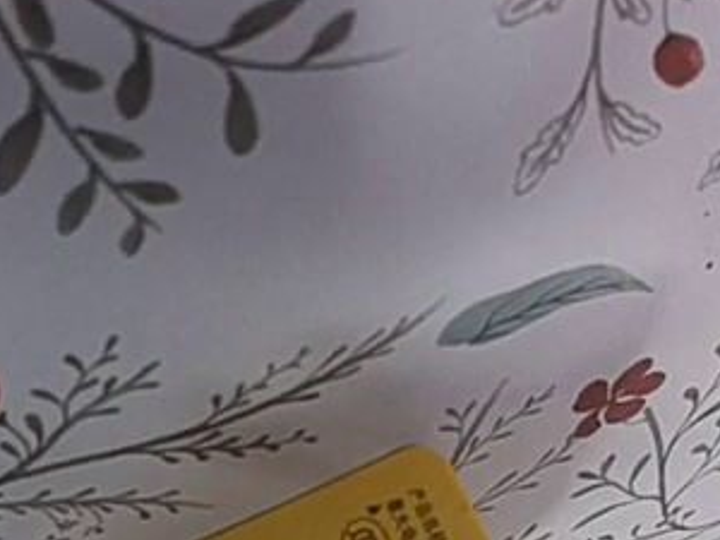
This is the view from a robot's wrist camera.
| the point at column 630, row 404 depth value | 13.0cm. |
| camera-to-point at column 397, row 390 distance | 9.9cm. |
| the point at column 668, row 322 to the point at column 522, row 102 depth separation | 4.1cm. |
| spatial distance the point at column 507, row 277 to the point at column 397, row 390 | 2.0cm. |
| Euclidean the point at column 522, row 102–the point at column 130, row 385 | 4.7cm. |
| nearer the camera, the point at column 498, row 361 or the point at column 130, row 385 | The point at column 130, row 385. |
